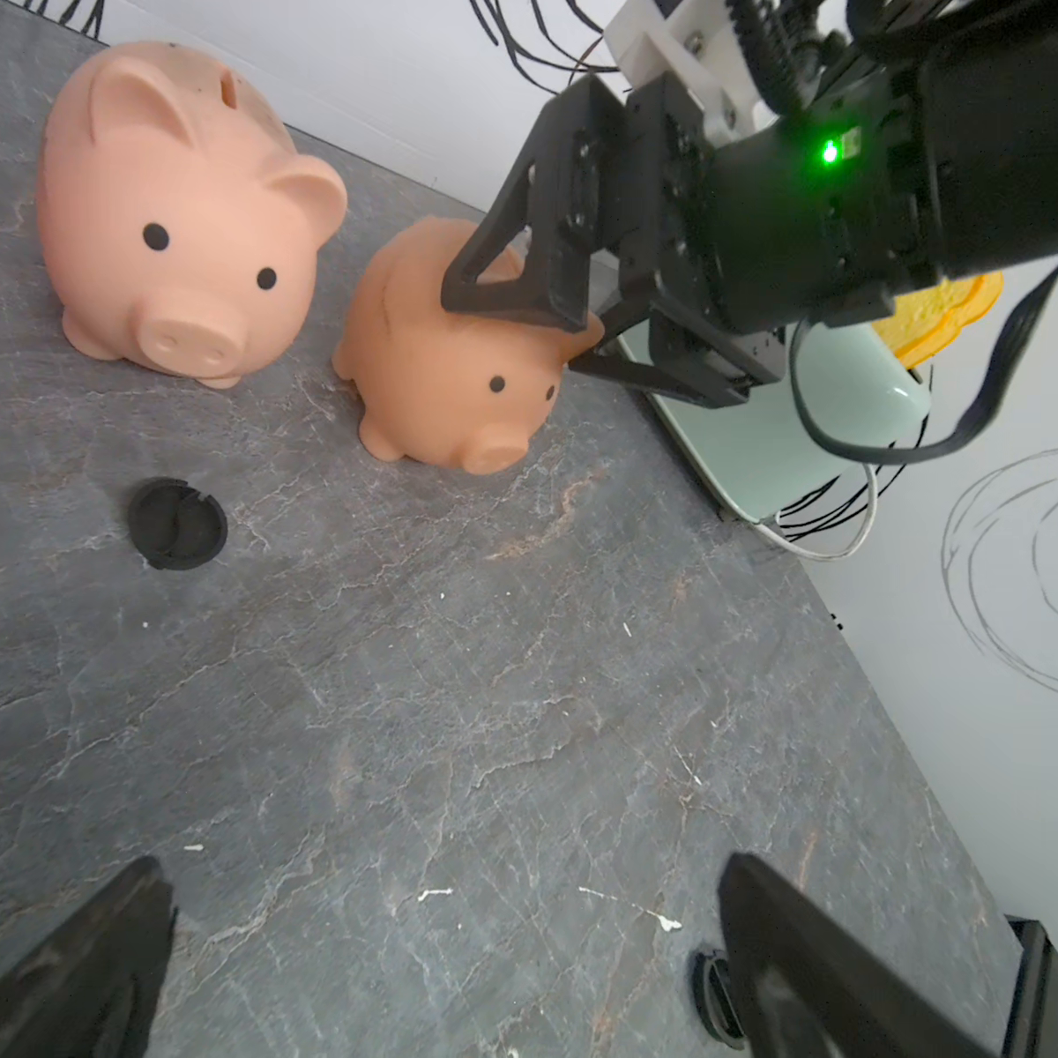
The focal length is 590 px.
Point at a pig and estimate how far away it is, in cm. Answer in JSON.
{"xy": [187, 214], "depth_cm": 19.2}
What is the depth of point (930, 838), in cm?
49.0
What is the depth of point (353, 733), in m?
0.236
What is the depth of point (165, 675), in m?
0.206
